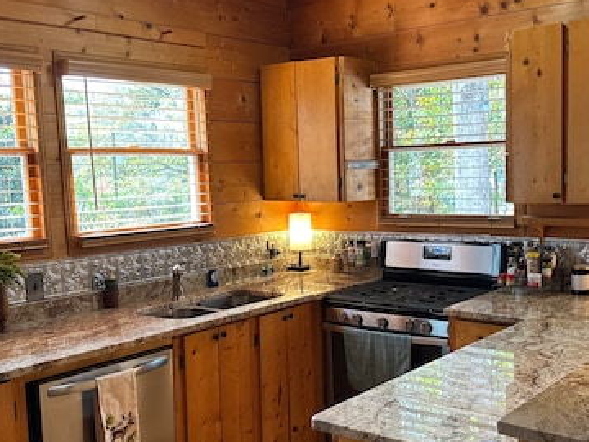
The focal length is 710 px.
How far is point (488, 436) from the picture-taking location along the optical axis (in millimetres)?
1687

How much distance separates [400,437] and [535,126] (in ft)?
7.07

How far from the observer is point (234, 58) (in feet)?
14.3

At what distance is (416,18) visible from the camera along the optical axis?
4143 millimetres

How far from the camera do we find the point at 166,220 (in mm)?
4040

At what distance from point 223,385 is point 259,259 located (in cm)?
128

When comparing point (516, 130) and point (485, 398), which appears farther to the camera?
point (516, 130)

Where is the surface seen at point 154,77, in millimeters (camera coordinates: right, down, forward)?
(-734, -752, 3838)

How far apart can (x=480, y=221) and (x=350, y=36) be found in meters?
1.41

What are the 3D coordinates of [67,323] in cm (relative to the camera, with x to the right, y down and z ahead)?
(-103, 47, 329)

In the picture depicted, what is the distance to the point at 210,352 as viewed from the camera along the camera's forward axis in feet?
10.8

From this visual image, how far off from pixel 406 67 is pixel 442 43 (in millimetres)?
260

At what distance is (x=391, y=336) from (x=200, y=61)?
1896 millimetres

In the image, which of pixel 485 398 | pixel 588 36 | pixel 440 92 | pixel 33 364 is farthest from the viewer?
pixel 440 92

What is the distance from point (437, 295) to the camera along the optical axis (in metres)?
3.75

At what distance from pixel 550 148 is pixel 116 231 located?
2204mm

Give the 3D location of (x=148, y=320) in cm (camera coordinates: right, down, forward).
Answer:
(-68, 46, 332)

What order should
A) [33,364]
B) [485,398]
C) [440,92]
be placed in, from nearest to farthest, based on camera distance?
1. [485,398]
2. [33,364]
3. [440,92]

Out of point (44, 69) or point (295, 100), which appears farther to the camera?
point (295, 100)

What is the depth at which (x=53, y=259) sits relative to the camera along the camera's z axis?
344 centimetres

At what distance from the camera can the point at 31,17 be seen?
11.1ft

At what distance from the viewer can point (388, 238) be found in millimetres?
4343

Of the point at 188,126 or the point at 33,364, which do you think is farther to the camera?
the point at 188,126
